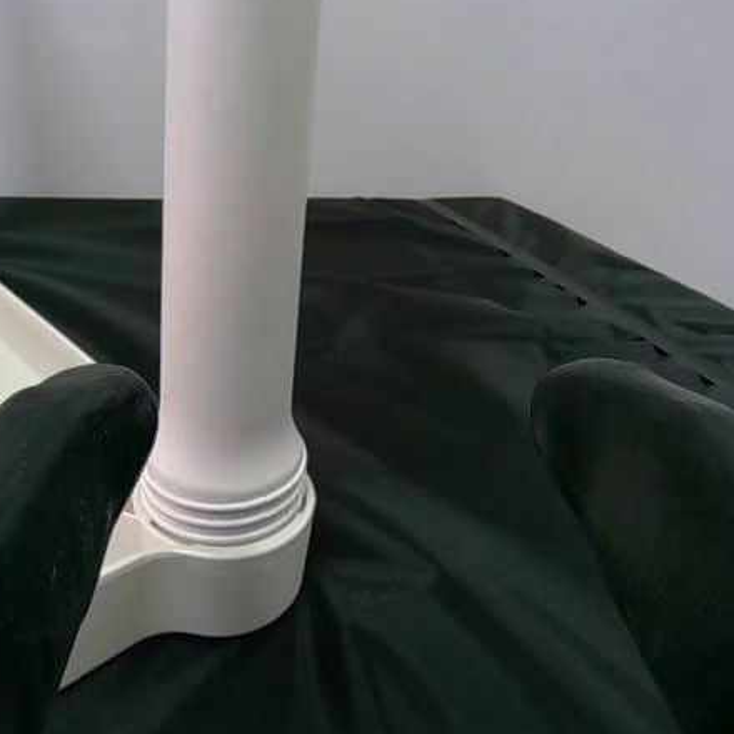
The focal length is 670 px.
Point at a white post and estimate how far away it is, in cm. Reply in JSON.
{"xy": [224, 474], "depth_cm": 18.3}
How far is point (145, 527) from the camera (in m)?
0.193
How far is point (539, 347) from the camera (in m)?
0.406
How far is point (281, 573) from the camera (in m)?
0.193
